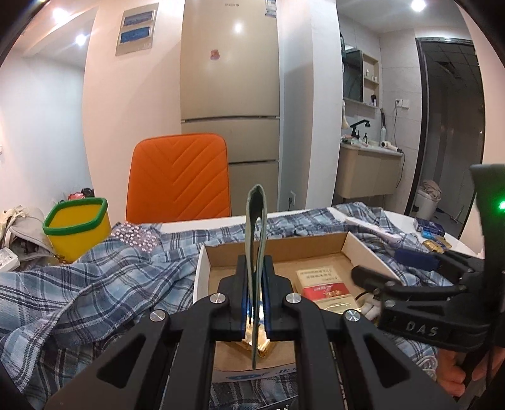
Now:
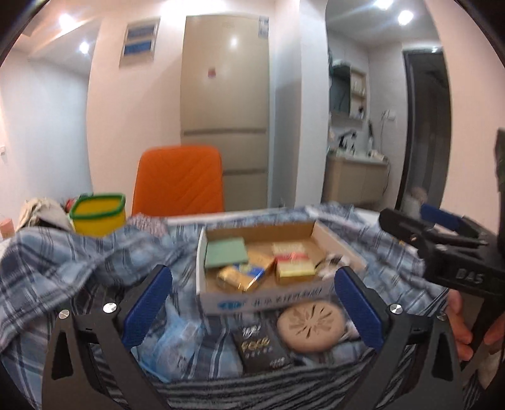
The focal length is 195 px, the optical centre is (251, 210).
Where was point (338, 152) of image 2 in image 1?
[352, 141]
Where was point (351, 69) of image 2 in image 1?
[363, 55]
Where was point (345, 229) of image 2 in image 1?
[381, 240]
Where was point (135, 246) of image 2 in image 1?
[113, 275]
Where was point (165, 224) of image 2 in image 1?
[158, 232]
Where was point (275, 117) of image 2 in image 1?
[284, 104]
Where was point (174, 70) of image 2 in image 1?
[174, 56]
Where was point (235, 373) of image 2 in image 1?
out of view
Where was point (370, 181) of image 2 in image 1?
[384, 173]
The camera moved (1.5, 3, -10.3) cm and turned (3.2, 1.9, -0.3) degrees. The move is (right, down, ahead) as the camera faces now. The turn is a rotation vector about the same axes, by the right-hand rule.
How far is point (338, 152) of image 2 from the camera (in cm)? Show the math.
Match in image 1: (352, 141)
Lens distortion: too large to triangulate
Estimated depth ≈ 133.3 cm
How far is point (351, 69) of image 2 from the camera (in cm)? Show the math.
Match in image 1: (363, 55)
Lens distortion: too large to triangulate
Estimated depth ≈ 146.7 cm
